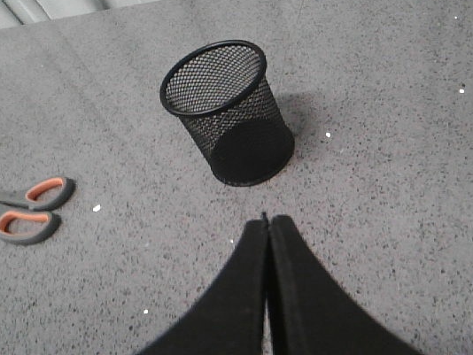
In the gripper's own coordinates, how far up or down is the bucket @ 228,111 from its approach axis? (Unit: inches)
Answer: down by 1.0 in
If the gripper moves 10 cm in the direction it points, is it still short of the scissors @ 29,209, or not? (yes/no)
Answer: yes
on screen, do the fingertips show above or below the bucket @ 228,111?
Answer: below
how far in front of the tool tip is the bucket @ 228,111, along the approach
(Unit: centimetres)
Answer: about 20.2 cm
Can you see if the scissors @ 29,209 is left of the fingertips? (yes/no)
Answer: yes
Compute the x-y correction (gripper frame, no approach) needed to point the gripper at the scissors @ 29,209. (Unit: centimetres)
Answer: left by 24.0 cm, then down by 15.6 cm
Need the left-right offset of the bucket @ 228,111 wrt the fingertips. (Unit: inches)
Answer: left by 1.1 in
